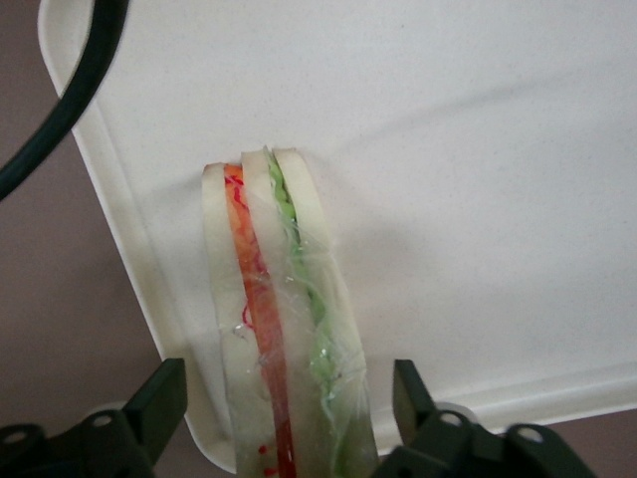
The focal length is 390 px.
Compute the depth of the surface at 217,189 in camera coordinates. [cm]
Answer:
16.2
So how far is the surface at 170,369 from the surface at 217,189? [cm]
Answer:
7.3
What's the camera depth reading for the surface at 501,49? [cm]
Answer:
17.0
